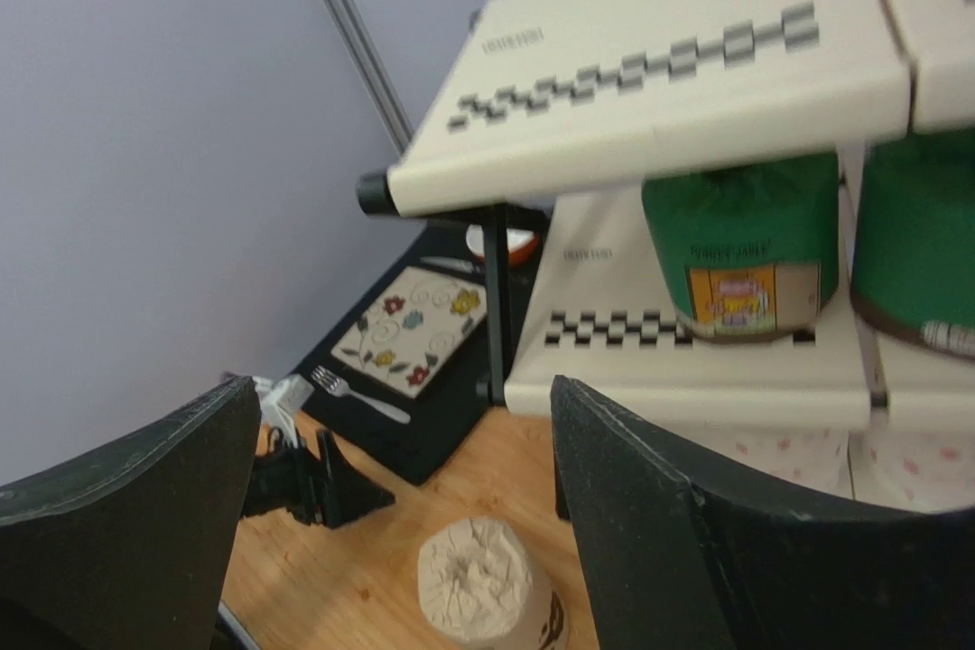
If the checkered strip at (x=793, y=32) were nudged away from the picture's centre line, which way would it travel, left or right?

right

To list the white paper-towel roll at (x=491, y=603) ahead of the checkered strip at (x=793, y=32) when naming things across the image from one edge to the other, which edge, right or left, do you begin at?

left

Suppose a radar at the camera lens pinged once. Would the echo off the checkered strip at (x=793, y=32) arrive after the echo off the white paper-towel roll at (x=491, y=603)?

no

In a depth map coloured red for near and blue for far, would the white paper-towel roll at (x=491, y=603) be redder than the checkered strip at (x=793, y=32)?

no

